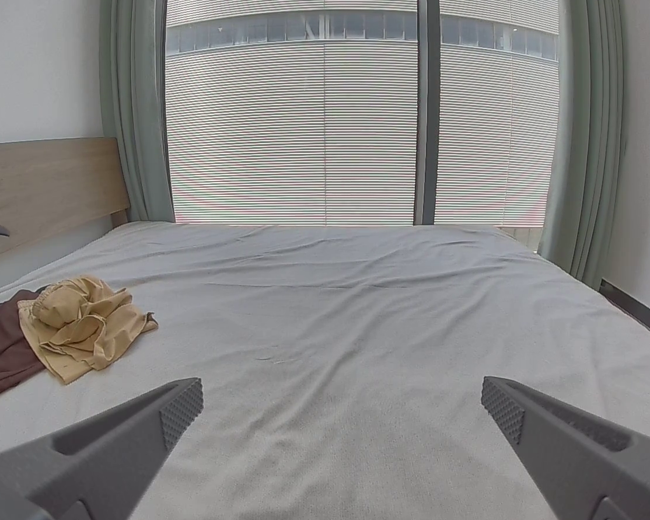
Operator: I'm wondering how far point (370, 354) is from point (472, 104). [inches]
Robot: Around 53.1 inches.
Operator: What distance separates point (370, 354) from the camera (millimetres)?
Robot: 562 millimetres from the camera.
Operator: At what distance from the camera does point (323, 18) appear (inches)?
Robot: 49.4 inches or so.
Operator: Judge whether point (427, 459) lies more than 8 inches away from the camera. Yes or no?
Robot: Yes.
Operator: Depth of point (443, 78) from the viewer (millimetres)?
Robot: Looks like 1243 millimetres.
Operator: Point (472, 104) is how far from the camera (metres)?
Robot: 1.275 metres.
